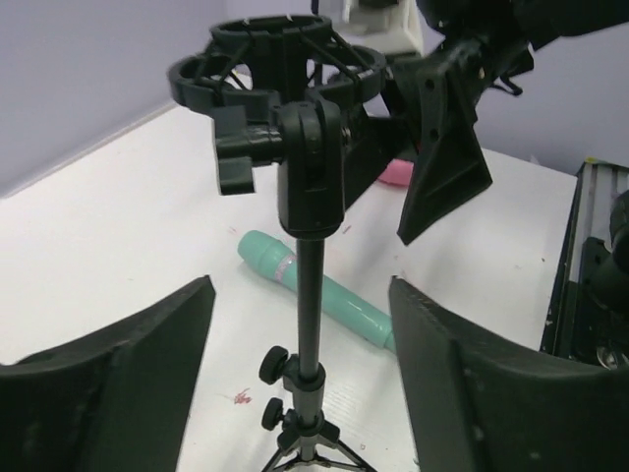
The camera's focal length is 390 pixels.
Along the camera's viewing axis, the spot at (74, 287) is 17.5 in out.
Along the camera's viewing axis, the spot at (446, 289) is 17.9 in out.
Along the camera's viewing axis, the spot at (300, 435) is 9.9 in out.
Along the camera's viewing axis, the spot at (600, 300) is 17.0 in out.
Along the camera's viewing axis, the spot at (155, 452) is 3.9 in out.
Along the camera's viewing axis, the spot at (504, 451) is 2.5 in out.
